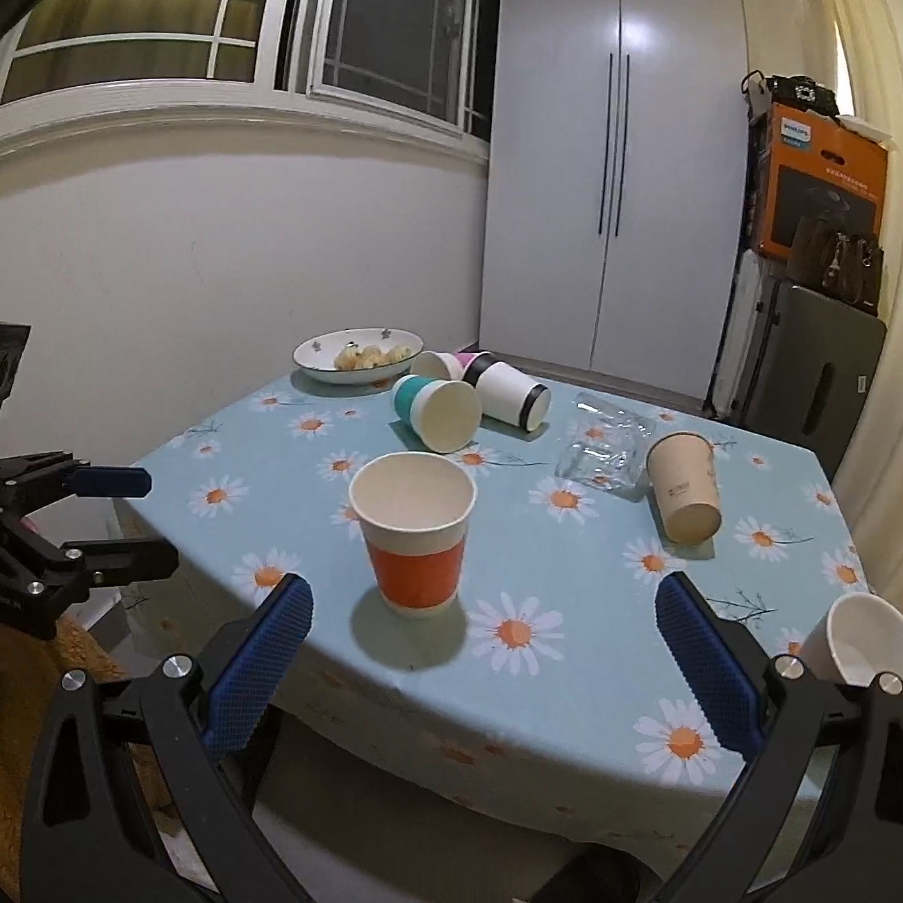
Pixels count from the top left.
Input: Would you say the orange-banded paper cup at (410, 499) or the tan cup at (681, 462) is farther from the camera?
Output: the tan cup
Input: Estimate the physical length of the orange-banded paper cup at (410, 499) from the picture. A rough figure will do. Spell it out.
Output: one hundred two millimetres
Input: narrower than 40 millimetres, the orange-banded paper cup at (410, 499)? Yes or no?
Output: no
